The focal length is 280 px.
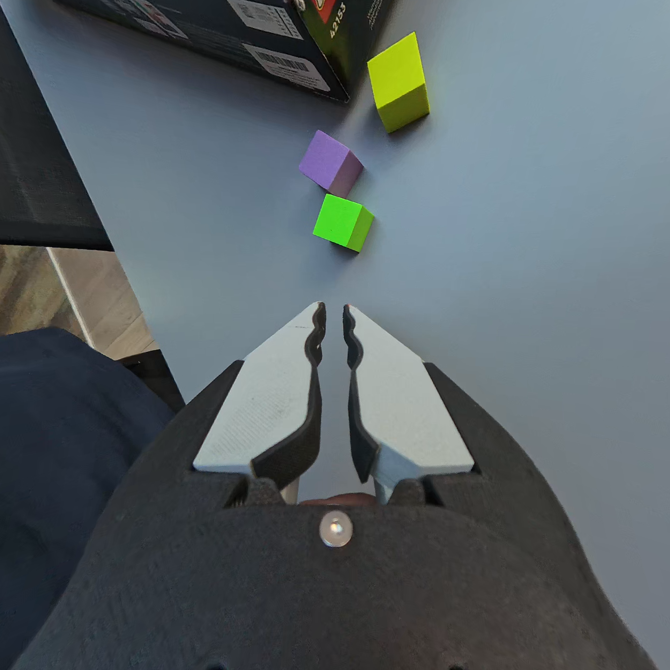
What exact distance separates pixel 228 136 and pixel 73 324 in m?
2.32

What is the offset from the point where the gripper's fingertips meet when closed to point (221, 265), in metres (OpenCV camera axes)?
(-0.098, -0.046, 0.091)

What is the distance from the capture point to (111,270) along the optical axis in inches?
62.91

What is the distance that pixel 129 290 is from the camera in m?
1.55

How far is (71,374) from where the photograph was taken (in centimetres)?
25.7

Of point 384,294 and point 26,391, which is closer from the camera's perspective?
point 384,294

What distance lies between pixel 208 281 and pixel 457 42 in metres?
0.23

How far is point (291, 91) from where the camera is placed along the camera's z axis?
0.20 m

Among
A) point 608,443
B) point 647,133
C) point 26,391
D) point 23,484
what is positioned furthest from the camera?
point 26,391

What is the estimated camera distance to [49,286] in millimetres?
1928

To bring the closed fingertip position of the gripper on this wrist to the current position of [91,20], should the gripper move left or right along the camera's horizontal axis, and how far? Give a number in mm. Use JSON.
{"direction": "left", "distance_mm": 230}

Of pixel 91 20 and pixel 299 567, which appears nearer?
pixel 299 567

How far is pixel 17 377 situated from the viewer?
0.23 m

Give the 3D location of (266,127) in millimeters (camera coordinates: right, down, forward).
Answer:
(-51, -153, 208)

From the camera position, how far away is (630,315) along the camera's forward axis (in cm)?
13.9

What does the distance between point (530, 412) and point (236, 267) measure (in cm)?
23.4

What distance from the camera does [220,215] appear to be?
0.776 ft

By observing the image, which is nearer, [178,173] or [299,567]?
[299,567]

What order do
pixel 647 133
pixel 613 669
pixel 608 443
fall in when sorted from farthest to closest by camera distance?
pixel 608 443
pixel 647 133
pixel 613 669

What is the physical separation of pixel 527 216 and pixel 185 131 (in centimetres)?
27.1

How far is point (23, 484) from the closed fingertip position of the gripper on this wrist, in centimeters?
23.6

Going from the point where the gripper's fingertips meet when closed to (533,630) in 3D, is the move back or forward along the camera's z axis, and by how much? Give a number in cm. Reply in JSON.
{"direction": "back", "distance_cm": 11.3}

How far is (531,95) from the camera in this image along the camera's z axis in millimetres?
144

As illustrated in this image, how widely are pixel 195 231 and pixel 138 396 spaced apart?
0.17 m

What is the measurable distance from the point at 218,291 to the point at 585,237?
0.832 feet

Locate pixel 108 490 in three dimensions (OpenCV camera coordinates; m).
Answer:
(-0.168, 0.115, 0.208)

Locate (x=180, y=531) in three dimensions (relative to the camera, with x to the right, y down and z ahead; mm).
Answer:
(-27, 34, 49)
